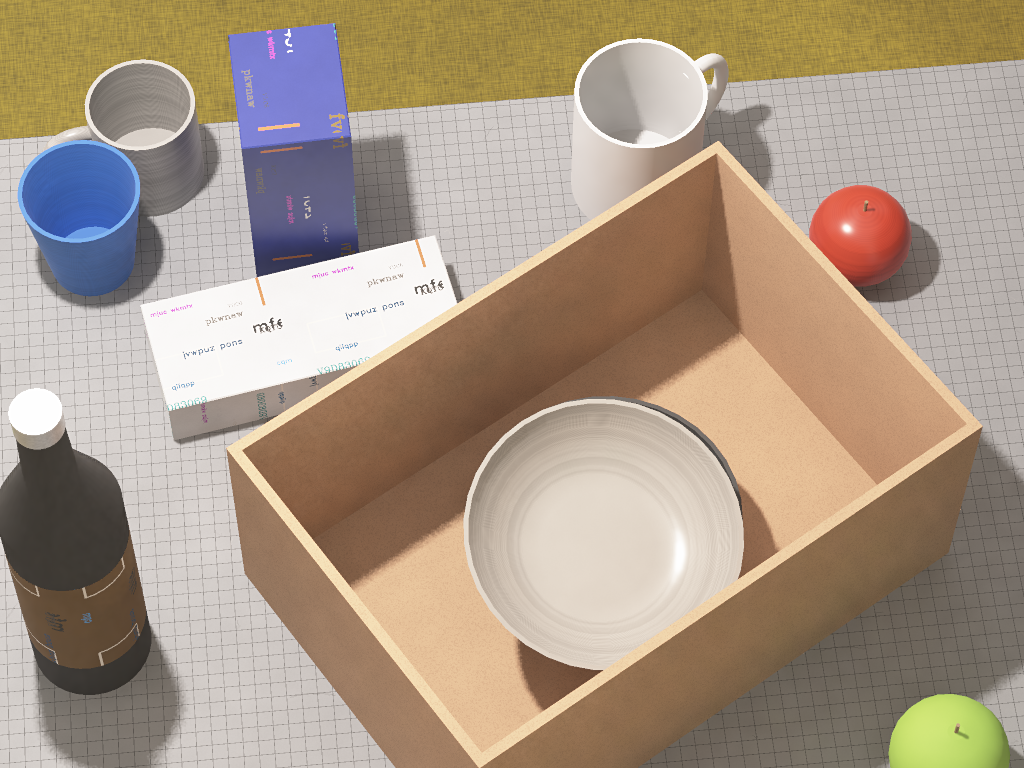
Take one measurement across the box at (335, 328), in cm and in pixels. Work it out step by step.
Real span ≈ 20.5 cm
Edges: (156, 372), (455, 300)
Span in pixels = √((455 - 156)² + (372 - 300)²) = 308 px
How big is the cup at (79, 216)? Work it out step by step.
Real span ≈ 10.7 cm
Edges: (79, 140), (79, 294)
Span in pixels = 294 - 140 = 154 px
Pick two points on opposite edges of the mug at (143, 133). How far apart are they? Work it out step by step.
Real span ≈ 9.8 cm
Edges: (86, 96), (203, 172)
Span in pixels = √((203 - 86)² + (172 - 96)²) = 140 px
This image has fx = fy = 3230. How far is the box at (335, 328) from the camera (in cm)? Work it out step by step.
Distance from the camera = focal length · real span / span in pixels = 3230 · 20.5 / 308 = 215.0 cm
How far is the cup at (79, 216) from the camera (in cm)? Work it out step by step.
Distance from the camera = focal length · real span / span in pixels = 3230 · 10.7 / 154 = 224.4 cm
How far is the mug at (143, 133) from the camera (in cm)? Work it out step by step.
Distance from the camera = focal length · real span / span in pixels = 3230 · 9.8 / 140 = 226.1 cm
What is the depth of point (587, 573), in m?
2.032
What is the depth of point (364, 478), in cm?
209.5
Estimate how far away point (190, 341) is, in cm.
214.3
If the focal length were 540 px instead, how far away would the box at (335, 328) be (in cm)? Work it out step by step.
Distance from the camera = focal length · real span / span in pixels = 540 · 20.5 / 308 = 35.9 cm
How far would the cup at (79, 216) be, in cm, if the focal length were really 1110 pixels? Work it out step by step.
Distance from the camera = focal length · real span / span in pixels = 1110 · 10.7 / 154 = 77.1 cm
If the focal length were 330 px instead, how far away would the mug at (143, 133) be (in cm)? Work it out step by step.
Distance from the camera = focal length · real span / span in pixels = 330 · 9.8 / 140 = 23.1 cm
